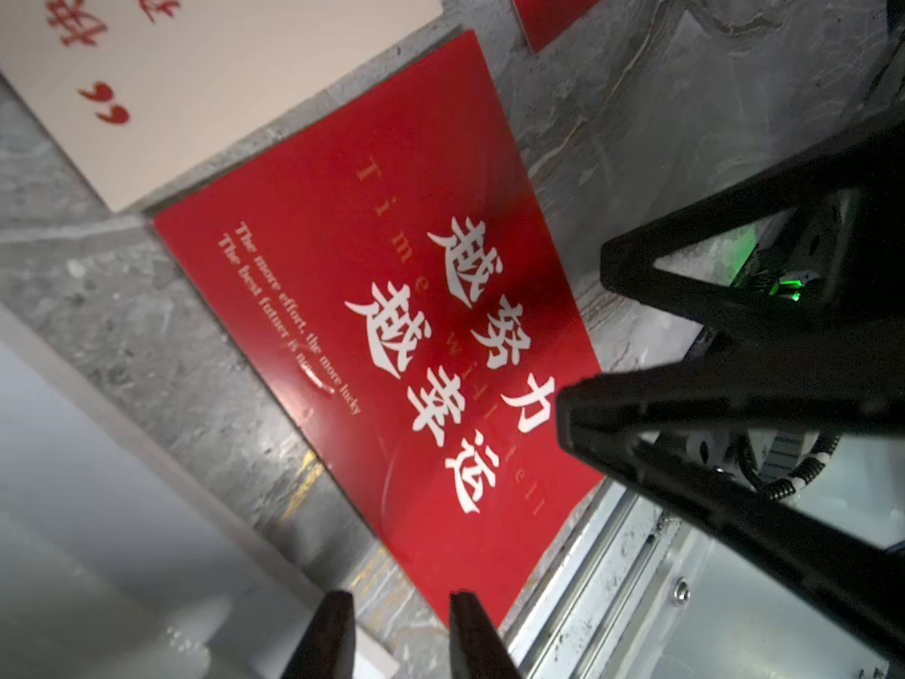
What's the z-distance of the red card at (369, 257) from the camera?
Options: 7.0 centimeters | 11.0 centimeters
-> 11.0 centimeters
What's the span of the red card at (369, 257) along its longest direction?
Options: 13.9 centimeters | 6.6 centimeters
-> 13.9 centimeters
